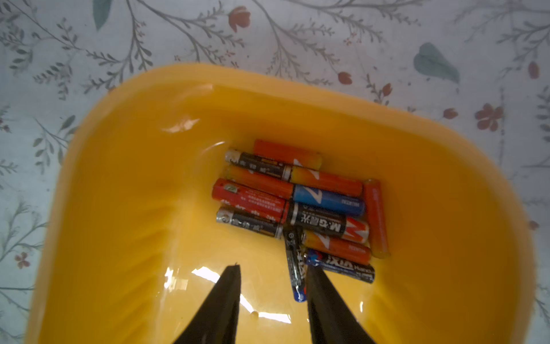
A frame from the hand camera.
Pixel (267, 20) has a depth from the camera of 5.2 in.
A string stretched from pixel (54, 18) to pixel (208, 223) would measure 7.1 in.
The estimated depth of pixel (44, 218) from the camera is 5.7 in.
The distance of pixel (44, 218) from pixel (169, 293) is about 4.3 in.
The distance from the camera to pixel (208, 223) is 5.2 in.
Along the camera's viewing axis, pixel (169, 293) is 5.3 in out.
The distance between the lens and pixel (54, 18) is 5.5 in.
